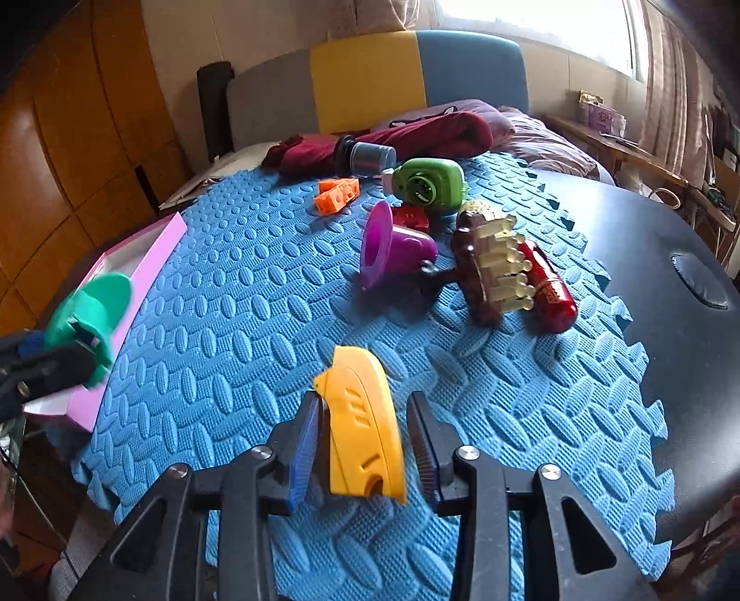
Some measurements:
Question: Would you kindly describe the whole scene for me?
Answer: A blue textured foam mat lies on a dark surface, with a group of colourful plastic objects towards its far side and a yellow one between two black gripper jaws. On the left, another gripper holds a green object near a pink-edged tray. Behind the mat are some bedding, a padded headboard with grey, yellow and blue panels, and a curtained window.

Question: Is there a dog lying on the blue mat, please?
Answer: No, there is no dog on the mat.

Question: Estimate the camera's range to the pink tray near 134,259. Report lengths in millimeters. Format: JSON
Answer: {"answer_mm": 314}

Question: Can you estimate how far the point near 366,155 is from the pink tray near 134,259, in millimeters? Format: JSON
Answer: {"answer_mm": 358}

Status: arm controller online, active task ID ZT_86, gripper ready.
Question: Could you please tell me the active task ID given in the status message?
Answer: The active task ID is ZT_86.

Question: depth of the green toy near 428,185
Report lengths in millimeters. Format: JSON
Answer: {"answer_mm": 213}

Question: Which of the red bottle near 548,287 and the orange block near 338,194 is at the front, depth-wise? Format: JSON
Answer: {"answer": "red bottle"}

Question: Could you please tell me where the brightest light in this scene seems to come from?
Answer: The window at the upper right.

